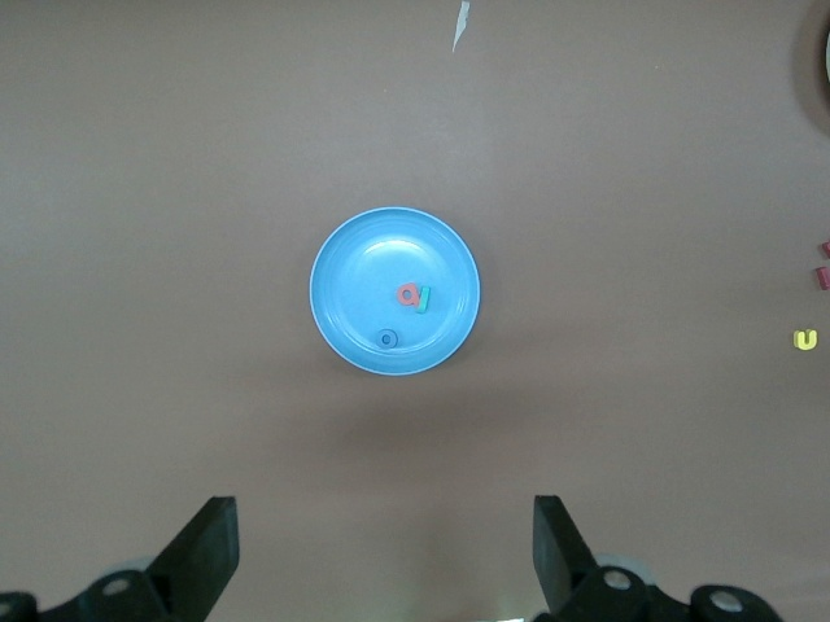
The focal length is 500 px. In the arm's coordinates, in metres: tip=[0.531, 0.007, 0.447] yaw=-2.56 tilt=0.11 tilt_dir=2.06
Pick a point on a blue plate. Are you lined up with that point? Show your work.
Blue plate: at (396, 290)
Spot straight below the gripper: (413, 295)
Gap right in the image ≈ -0.021 m
Gap up in the image ≈ 0.006 m
Image right, in the arm's axes = (cos(yaw), sin(yaw)) = (cos(-2.56), sin(-2.56)) = (-0.836, -0.549)
Image up, in the arm's axes = (-sin(yaw), cos(yaw)) = (0.549, -0.836)
Move = gap right × image right + gap up × image up = -0.021 × (-0.836, -0.549) + 0.006 × (0.549, -0.836) = (0.021, 0.007) m
Target = tip + move = (0.531, 0.007) + (0.021, 0.007) = (0.552, 0.014) m
Length of the move = √(0.021² + 0.007²) = 0.022 m
Lined up (within 0.02 m)? 0.022 ≥ 0.02, so no
